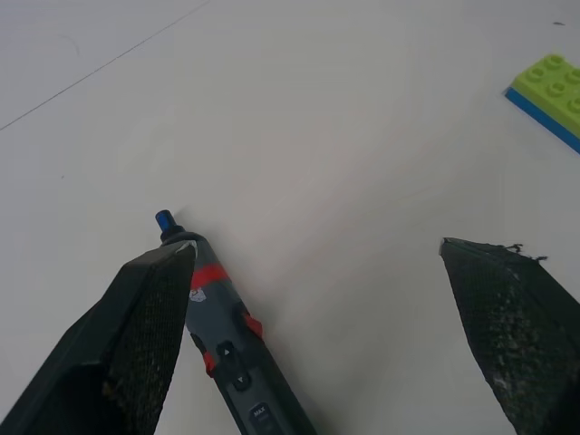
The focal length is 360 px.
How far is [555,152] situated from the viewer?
0.757 ft

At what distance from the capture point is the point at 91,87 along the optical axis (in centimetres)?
29.3

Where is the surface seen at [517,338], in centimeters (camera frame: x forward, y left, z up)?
(6.9, -4.5, -2.3)

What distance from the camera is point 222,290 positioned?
185mm

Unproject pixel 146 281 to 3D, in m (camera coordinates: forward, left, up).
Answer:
(0.070, 0.028, -0.012)

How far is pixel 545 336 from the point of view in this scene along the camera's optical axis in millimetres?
62

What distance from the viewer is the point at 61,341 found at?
0.061 m

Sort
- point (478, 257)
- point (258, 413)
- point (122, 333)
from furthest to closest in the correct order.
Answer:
point (258, 413) > point (478, 257) > point (122, 333)

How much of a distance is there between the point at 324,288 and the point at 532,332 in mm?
143

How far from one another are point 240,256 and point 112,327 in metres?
0.160

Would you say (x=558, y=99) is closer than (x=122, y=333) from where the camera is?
No

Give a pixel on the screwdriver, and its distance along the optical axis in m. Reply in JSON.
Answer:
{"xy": [230, 349], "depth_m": 0.165}

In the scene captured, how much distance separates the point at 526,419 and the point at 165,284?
77mm

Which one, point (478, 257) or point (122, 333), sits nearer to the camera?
point (122, 333)

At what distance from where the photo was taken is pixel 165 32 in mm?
308

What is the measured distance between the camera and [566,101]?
0.722ft

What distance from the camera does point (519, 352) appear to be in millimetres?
68

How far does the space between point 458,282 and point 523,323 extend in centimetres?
2.6
